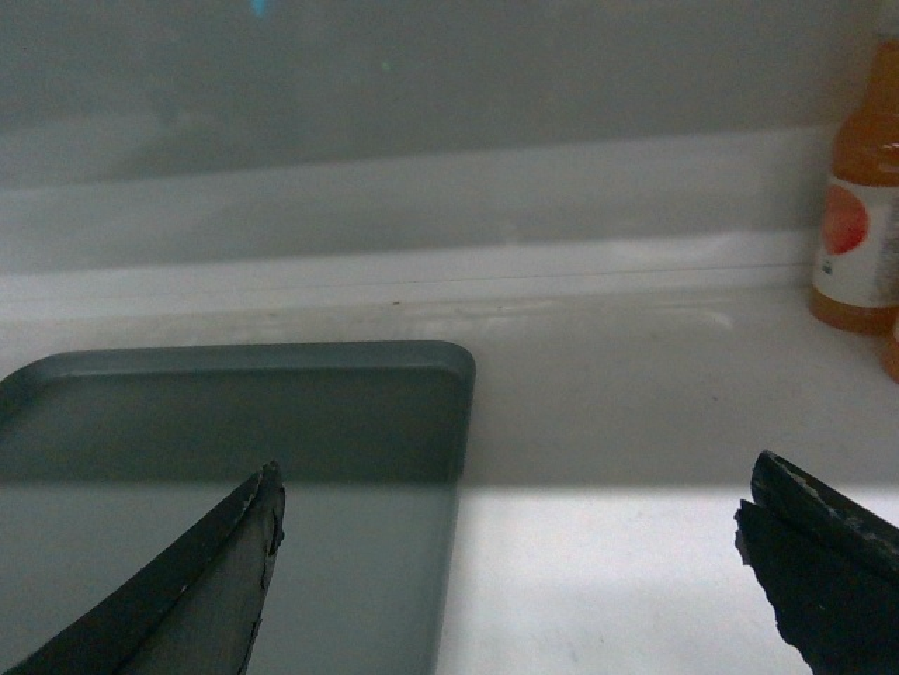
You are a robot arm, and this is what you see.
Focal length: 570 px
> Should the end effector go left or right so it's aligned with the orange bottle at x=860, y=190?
Right
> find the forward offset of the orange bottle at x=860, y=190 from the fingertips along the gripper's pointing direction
Approx. 26.1 centimeters
